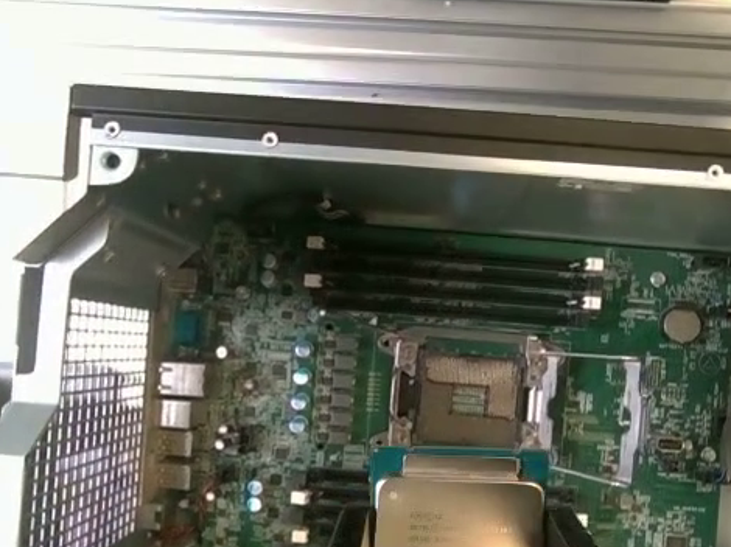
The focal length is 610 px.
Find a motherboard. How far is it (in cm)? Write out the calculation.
Position in the image: (409, 370)
Edges: (158, 419), (721, 482)
Size in the image = sqrt((721 - 158)^2 + (482 - 419)^2) = 567 px
Physical size ≈ 30.3 cm
Depth = focal length * physical size / size in the image = 610 * 30.3 / 567 = 32.6 cm
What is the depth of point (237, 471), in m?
0.342
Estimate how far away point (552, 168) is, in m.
0.190
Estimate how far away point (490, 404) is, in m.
0.339
